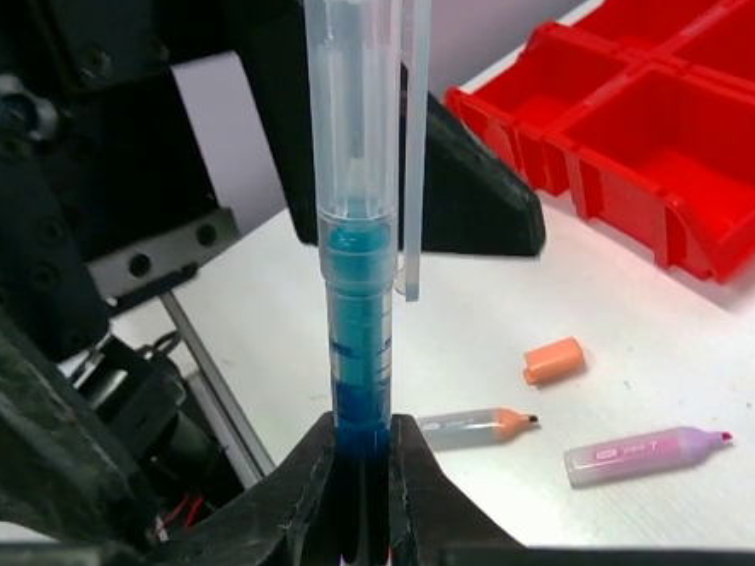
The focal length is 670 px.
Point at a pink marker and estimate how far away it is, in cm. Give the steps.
Pixel: (675, 447)
Endpoints: (566, 470), (731, 437)
Size in the image = √((731 − 566)² + (470 − 437)²) = 168 px
True size ≈ 10.4 cm
Depth = focal length × true size / size in the image = 670 × 10.4 / 168 = 41.5 cm
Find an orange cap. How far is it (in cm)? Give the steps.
Pixel: (558, 358)
Endpoints: (523, 371), (581, 351)
Size in the image = √((581 − 523)² + (371 − 351)²) = 61 px
True size ≈ 4.4 cm
Depth = focal length × true size / size in the image = 670 × 4.4 / 61 = 48.3 cm
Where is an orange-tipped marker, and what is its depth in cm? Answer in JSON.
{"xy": [478, 427], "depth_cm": 47.9}
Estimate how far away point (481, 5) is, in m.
0.79
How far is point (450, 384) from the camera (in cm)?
52.2
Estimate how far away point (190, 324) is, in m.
0.68
